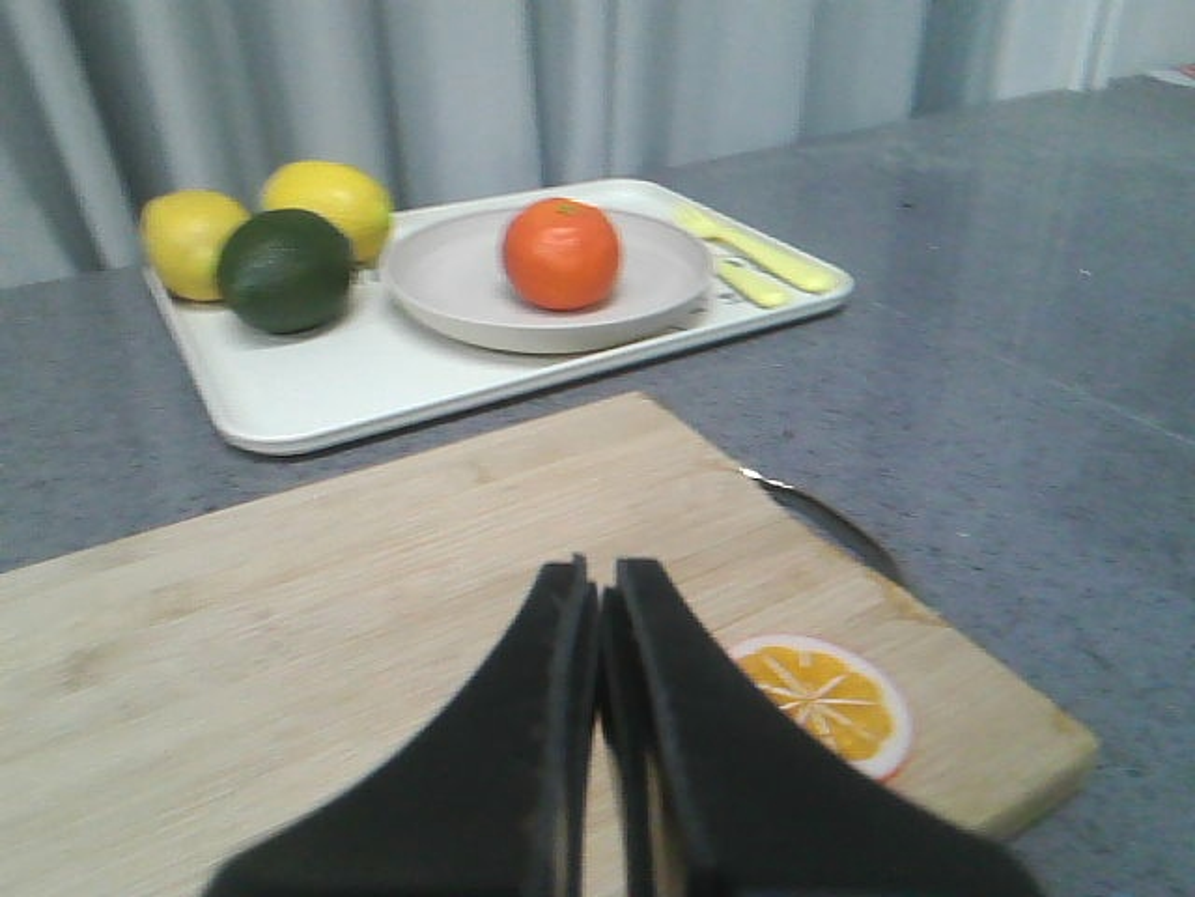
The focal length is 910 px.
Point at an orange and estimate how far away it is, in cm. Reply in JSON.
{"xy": [828, 690], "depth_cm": 27.5}
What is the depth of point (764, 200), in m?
0.750
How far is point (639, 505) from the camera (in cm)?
36.2
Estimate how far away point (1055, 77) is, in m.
1.096
